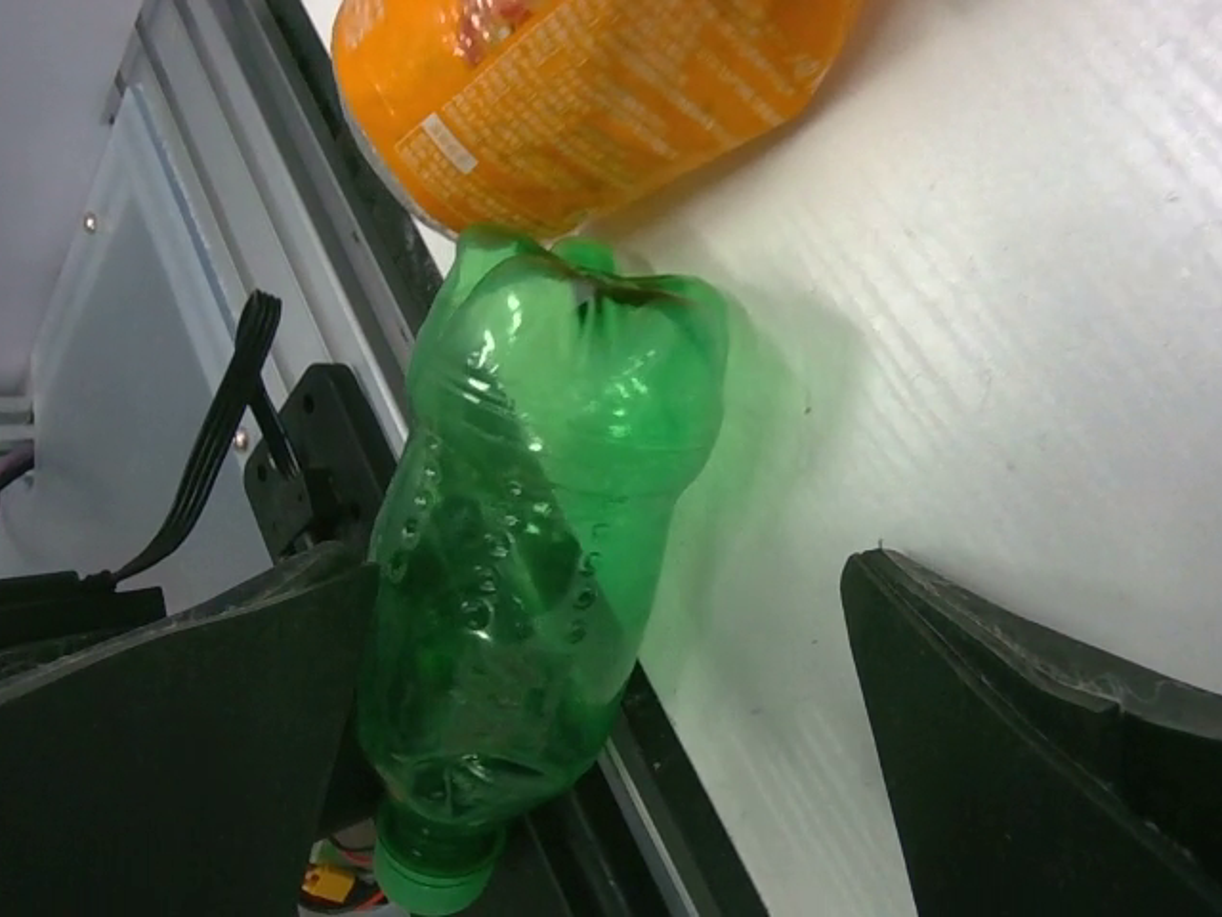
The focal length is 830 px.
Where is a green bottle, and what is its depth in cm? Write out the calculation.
Location: (533, 553)
Edge pixels: (374, 532), (645, 627)
Apparent span = sqrt((645 - 374)^2 + (627 - 532)^2) = 287 px
Real span ≈ 5.2 cm
Distance = focal length * real span / apparent span = 830 * 5.2 / 287 = 15.0 cm
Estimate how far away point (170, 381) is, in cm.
34.6
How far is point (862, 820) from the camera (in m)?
0.16
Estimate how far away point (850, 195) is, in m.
0.16
